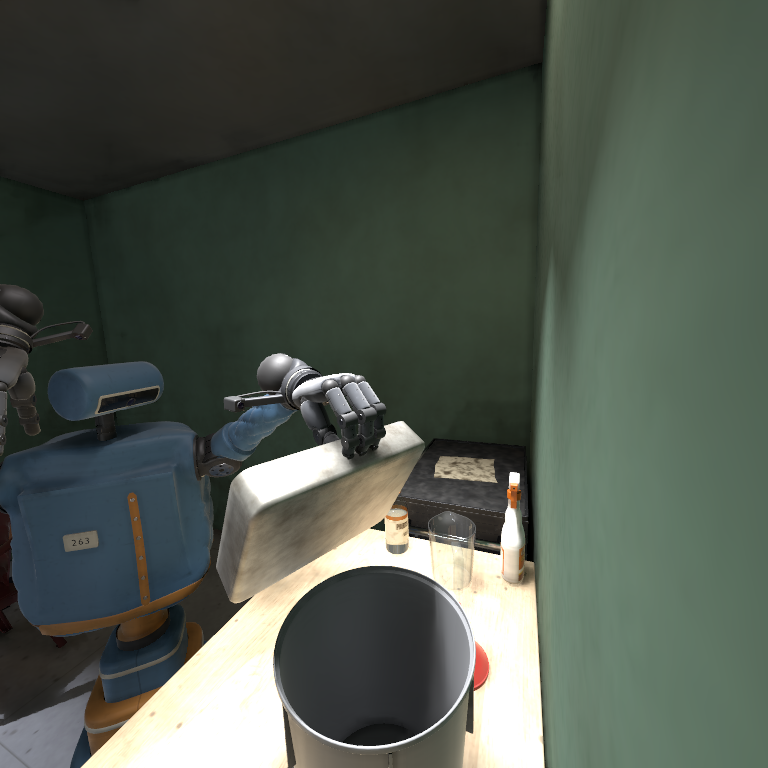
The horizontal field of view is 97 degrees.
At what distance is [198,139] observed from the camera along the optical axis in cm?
197.8

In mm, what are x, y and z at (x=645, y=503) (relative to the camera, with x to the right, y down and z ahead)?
(112, 51, 145)

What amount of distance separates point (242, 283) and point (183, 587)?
1.903m

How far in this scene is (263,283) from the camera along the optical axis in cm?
222.2

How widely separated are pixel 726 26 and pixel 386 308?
1.864 m

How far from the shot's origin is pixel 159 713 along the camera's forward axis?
580mm

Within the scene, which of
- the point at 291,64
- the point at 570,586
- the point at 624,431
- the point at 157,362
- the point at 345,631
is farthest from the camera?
the point at 157,362

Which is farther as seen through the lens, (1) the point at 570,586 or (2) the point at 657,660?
(1) the point at 570,586

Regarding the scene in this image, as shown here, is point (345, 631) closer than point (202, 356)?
Yes

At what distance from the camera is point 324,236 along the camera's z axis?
2007 millimetres

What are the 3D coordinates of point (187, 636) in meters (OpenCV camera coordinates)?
(-0.626, 0.805, 1.076)

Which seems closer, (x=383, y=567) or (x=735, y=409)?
(x=735, y=409)

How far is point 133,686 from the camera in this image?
903 millimetres

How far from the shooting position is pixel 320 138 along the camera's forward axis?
6.317ft

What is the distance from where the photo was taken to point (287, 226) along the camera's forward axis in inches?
82.32

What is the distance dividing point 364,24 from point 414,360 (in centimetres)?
140.4

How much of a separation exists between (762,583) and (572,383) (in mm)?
311

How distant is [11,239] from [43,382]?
1.029 m

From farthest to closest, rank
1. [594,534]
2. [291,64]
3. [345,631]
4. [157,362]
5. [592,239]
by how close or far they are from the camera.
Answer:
[157,362] → [291,64] → [345,631] → [592,239] → [594,534]

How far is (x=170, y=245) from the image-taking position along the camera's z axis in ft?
8.149

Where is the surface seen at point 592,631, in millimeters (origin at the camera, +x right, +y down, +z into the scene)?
(146, 173, 236)

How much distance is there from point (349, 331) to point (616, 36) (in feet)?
6.098

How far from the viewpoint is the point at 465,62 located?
1476mm
